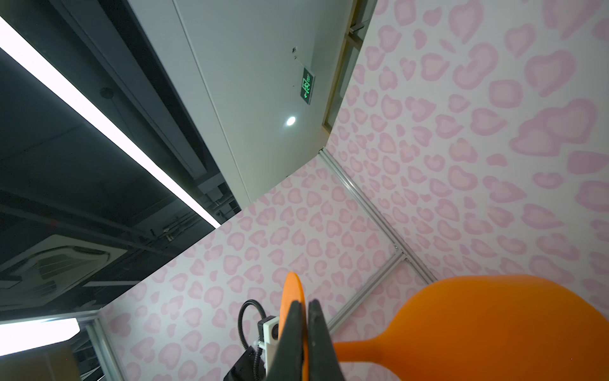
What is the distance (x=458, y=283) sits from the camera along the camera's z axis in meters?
0.110

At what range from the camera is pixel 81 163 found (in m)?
2.236

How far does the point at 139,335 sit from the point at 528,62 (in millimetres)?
1195

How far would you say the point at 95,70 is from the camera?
5.684ft

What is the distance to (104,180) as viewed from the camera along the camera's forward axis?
8.258ft

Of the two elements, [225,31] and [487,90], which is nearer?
[487,90]

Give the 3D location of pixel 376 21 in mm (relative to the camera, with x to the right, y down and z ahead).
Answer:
(185, -402, 537)

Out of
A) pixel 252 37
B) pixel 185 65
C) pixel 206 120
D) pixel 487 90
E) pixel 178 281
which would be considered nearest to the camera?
pixel 487 90

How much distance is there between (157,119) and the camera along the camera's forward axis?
6.870 ft

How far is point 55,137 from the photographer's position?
1.928 meters

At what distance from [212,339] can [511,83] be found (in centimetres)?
102.9

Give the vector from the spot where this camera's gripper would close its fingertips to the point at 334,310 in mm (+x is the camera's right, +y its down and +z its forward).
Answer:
(121, 371, 718)

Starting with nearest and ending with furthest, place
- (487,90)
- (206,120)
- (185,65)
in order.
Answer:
(487,90), (185,65), (206,120)

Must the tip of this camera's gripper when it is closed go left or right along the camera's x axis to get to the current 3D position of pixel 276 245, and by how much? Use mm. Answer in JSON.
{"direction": "left", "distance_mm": 105}

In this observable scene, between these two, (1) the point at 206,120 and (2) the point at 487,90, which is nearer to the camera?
(2) the point at 487,90

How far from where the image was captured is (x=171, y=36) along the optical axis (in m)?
1.274

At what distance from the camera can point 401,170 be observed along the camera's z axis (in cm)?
71.3

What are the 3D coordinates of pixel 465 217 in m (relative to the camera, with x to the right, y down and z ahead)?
(0.465, 0.069, 0.609)

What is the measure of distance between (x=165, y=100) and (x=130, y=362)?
2035 mm

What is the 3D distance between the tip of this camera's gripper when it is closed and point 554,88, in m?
0.537

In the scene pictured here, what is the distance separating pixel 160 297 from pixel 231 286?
245 mm

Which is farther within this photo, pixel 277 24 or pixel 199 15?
pixel 277 24

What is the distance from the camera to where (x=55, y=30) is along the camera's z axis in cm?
144.6

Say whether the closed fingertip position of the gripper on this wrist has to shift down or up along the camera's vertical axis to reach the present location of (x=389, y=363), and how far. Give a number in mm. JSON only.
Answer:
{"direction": "down", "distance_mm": 24}

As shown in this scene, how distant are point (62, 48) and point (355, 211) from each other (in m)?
2.293

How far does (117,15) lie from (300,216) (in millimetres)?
1784

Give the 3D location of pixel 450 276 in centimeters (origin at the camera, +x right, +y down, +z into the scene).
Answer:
(53.8, 28.8, 77.5)
